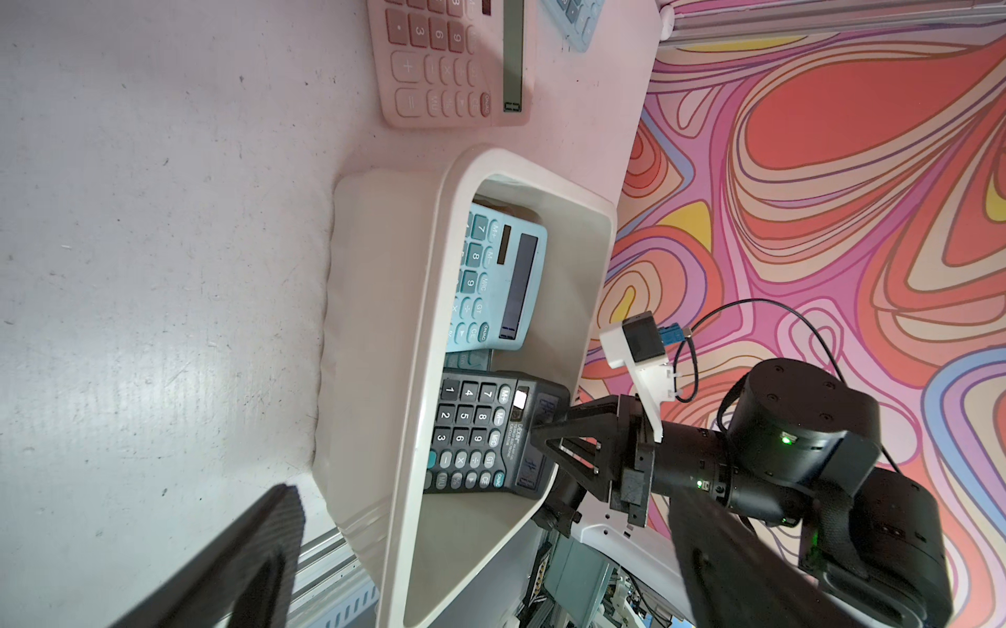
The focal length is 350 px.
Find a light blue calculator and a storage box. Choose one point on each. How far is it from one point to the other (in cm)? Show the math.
Light blue calculator: at (504, 240), depth: about 31.2 cm
Storage box: at (393, 212), depth: about 19.0 cm
Gap across the image: about 6.1 cm
Depth gap = 31.2 - 19.0 = 12.2 cm
Straight-line distance = sqrt(gap across the image^2 + depth gap^2) = sqrt(6.1^2 + 12.2^2) = 13.6 cm
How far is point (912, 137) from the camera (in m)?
0.520
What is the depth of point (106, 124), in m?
0.162
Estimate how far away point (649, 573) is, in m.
0.438
